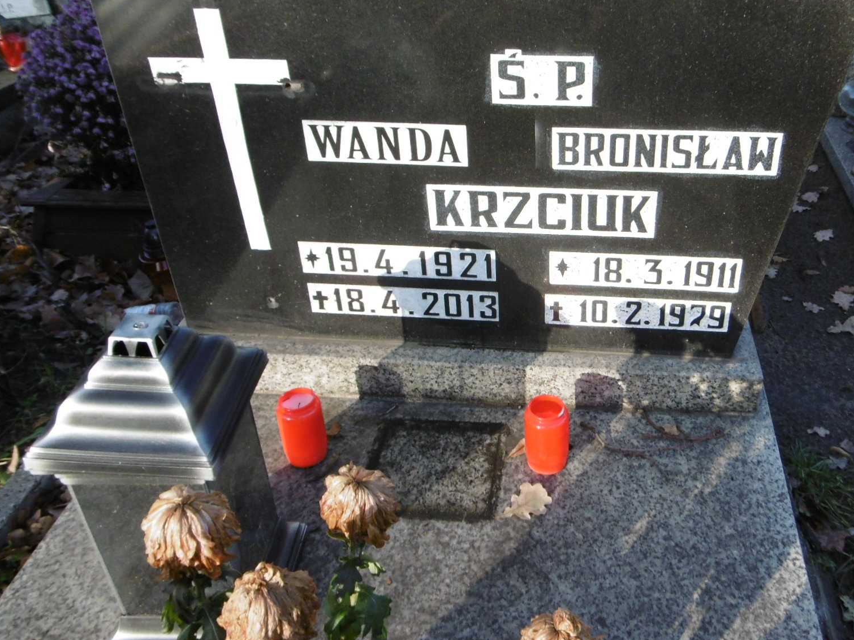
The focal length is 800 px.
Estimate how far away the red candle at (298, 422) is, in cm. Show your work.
Opposite edges: (294, 388), (309, 466)
True size ≈ 12.2 cm
Apparent size = √((309 - 294)² + (466 - 388)²) = 79 px
Depth = focal length × true size / apparent size = 800 × 12.2 / 79 = 123.5 cm
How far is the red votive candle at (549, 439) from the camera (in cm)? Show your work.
Opposite edges: (546, 394), (545, 474)
True size ≈ 12.2 cm
Apparent size = √((546 - 545)² + (474 - 394)²) = 80 px
Depth = focal length × true size / apparent size = 800 × 12.2 / 80 = 122.0 cm
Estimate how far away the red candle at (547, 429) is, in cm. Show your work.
Opposite edges: (546, 394), (546, 474)
True size ≈ 12.2 cm
Apparent size = 474 - 394 = 80 px
Depth = focal length × true size / apparent size = 800 × 12.2 / 80 = 122.0 cm
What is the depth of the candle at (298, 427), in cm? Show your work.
Opposite edges: (294, 388), (309, 466)
True size ≈ 12.3 cm
Apparent size = √((309 - 294)² + (466 - 388)²) = 79 px
Depth = focal length × true size / apparent size = 800 × 12.3 / 79 = 124.6 cm
